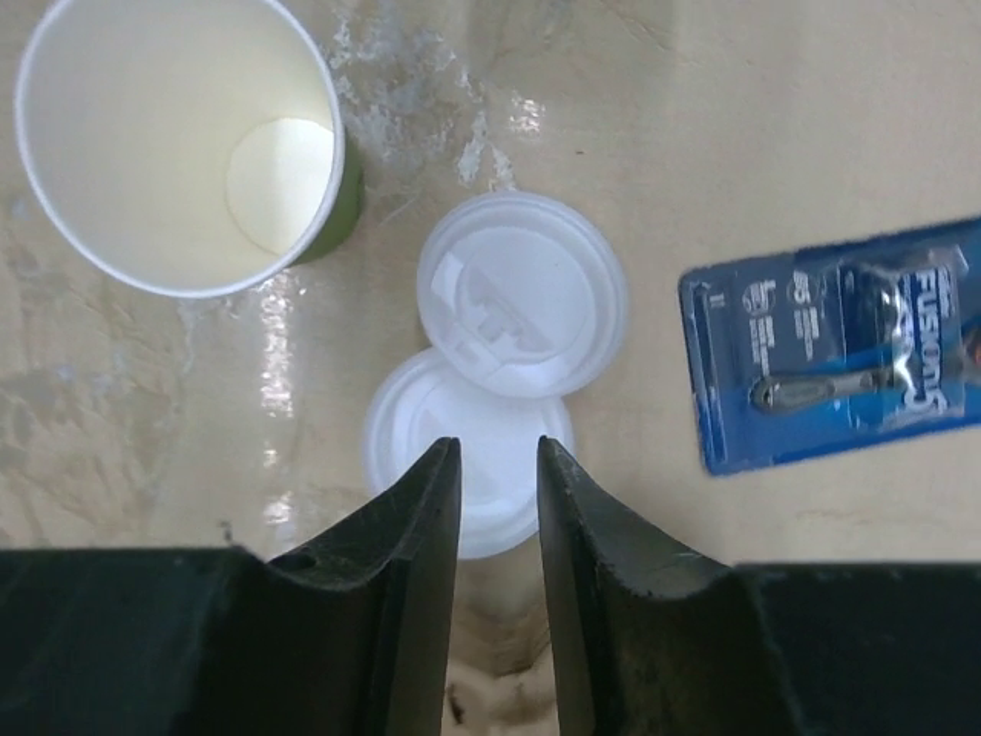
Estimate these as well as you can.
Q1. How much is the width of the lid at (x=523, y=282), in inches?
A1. Probably around 3.7 in.

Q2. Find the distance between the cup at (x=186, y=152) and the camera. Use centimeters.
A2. Maybe 23.0 cm.

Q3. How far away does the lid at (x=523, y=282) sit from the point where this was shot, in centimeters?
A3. Estimated at 27.4 cm.

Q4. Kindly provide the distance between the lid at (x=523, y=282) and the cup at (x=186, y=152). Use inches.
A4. Just about 5.7 in.

